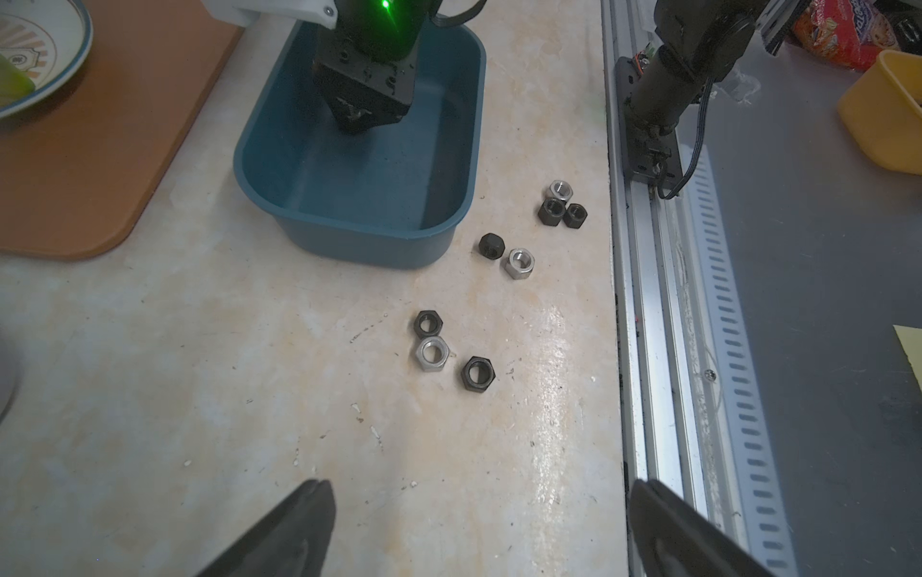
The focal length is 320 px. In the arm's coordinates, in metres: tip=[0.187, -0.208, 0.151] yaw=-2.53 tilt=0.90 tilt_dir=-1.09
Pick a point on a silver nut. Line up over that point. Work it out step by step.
Silver nut: pixel (433, 351)
Where the gripper would land: (440, 473)
Gap right in the image ~ -0.008 m
Gap up in the image ~ 0.080 m
Image right, in the arm's axes = (cos(yaw), sin(yaw)) = (cos(-2.53), sin(-2.53)) = (-0.819, -0.574)
Image up, in the arm's axes = (-sin(yaw), cos(yaw)) = (0.574, -0.819)
Move = gap right * image right + gap up * image up = -0.008 * (-0.819, -0.574) + 0.080 * (0.574, -0.819) = (0.052, -0.061) m
Goal = tip + move = (0.187, -0.208) + (0.052, -0.061) = (0.239, -0.269) m
Length of the move = sqrt(0.052**2 + (-0.061)**2) = 0.080 m
Lined up before moving (within 0.02 m)? 0.080 >= 0.02, so no
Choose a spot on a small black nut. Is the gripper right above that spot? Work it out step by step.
Small black nut: pixel (427, 317)
Where the gripper would land: (440, 473)
Gap right in the image ~ -0.014 m
Gap up in the image ~ 0.105 m
Image right, in the arm's axes = (cos(yaw), sin(yaw)) = (cos(-2.53), sin(-2.53)) = (-0.819, -0.574)
Image up, in the arm's axes = (-sin(yaw), cos(yaw)) = (0.574, -0.819)
Move = gap right * image right + gap up * image up = -0.014 * (-0.819, -0.574) + 0.105 * (0.574, -0.819) = (0.072, -0.078) m
Goal = tip + move = (0.187, -0.208) + (0.072, -0.078) = (0.259, -0.286) m
Length of the move = sqrt(0.072**2 + (-0.078)**2) = 0.106 m
Lined up (within 0.02 m)? 0.106 >= 0.02, so no
